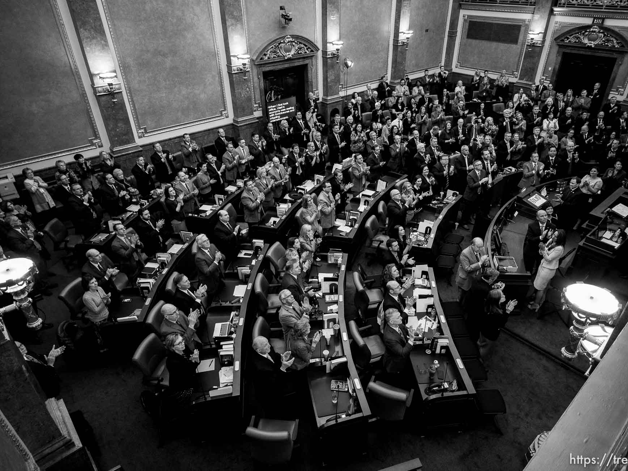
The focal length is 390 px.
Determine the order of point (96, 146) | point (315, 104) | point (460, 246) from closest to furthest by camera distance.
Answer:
point (460, 246) < point (96, 146) < point (315, 104)

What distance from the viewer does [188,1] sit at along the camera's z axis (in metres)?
10.9

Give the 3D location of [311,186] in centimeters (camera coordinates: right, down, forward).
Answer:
(-6, -122, 970)

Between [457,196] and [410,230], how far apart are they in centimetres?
190

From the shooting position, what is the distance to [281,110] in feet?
43.9

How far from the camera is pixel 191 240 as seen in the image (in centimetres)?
789

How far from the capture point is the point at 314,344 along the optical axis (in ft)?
18.6

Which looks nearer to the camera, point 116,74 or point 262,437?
point 262,437

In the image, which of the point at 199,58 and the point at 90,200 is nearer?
the point at 90,200

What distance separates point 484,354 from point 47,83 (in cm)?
1119

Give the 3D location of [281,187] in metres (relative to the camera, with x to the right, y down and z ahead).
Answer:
(-0.81, -1.20, 9.98)

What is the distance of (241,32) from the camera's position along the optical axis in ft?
38.8

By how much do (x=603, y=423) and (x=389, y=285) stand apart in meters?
4.99

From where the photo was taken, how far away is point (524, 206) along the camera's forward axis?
9.74 meters

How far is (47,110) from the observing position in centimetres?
972

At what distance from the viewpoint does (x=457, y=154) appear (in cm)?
1046

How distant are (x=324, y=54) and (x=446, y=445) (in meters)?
13.2

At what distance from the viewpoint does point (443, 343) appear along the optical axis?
5534 mm

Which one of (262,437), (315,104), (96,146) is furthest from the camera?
(315,104)

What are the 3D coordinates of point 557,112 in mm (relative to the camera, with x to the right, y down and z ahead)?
(9306, -4677, 14647)

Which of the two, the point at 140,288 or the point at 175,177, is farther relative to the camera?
the point at 175,177

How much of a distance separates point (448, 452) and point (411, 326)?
5.77ft

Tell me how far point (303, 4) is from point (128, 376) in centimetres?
1235
